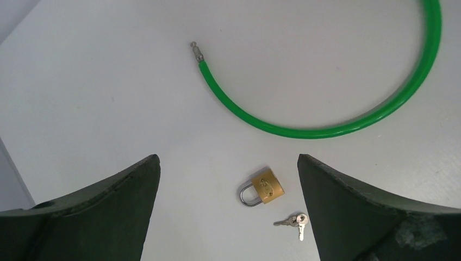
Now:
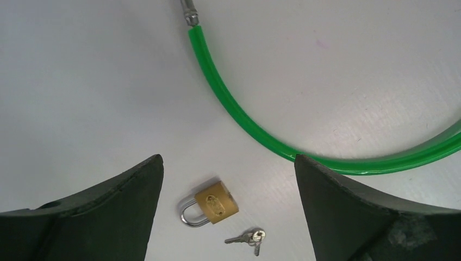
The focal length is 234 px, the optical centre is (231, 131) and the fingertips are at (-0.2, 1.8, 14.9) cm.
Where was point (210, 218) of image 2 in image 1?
[262, 199]
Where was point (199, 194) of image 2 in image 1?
[254, 178]
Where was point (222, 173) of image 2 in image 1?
[272, 162]
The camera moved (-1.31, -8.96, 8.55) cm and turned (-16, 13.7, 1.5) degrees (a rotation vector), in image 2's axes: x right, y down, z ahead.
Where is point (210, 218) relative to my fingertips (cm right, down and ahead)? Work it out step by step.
Same point in image 1: (262, 199)
Lens distortion: small
Corrected for the turn = (262, 199) rotated by (16, -13.7, -1.5) degrees = (206, 131)
Disparity in y = 131 − 218 = -87 px
Pixels from centre = 131 − 131 = 0 px
Depth = (focal length × move down − pixels from centre × move ahead) ÷ disparity = (234 × (-8.96) − 0 × 8.55) ÷ (-87) = (-2096.64 − 0) ÷ (-87) = -2096.64 ÷ (-87) = 24.1 cm
Right of the camera = (x − centre x) × depth ÷ focal length = (210 − 231) × 24.1 ÷ 234 = -2.2 cm
Down from the camera = (y − centre y) × depth ÷ focal length = (218 − 131) × 24.1 ÷ 234 = 9.0 cm
From the fingertips = (right, down, depth) − fingertips = (-2.2, 9.0, 24.1) − (-0.2, 1.8, 14.9) = (-2.0, 7.2, 9.2) cm
Would closing now pinch that exact spot? no
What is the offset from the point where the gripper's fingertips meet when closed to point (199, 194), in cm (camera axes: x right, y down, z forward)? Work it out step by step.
Same point in image 1: (254, 178)
Lens distortion: small
Corrected for the turn = (254, 178) rotated by (16, -13.7, -1.5) degrees = (198, 112)
Disparity in y = 112 − 194 = -82 px
Pixels from centre = 112 − 131 = -19 px
Depth = (focal length × move down − pixels from centre × move ahead) ÷ disparity = (234 × (-8.96) − (-19) × 8.55) ÷ (-82) = (-2096.64 − (-162.45)) ÷ (-82) = -1934.19 ÷ (-82) = 23.6 cm
Right of the camera = (x − centre x) × depth ÷ focal length = (199 − 231) × 23.6 ÷ 234 = -3.2 cm
Down from the camera = (y − centre y) × depth ÷ focal length = (194 − 131) × 23.6 ÷ 234 = 6.4 cm
From the fingertips = (right, down, depth) − fingertips = (-3.2, 6.4, 23.6) − (-0.2, 1.8, 14.9) = (-3.0, 4.6, 8.7) cm
Would closing now pinch that exact spot? no
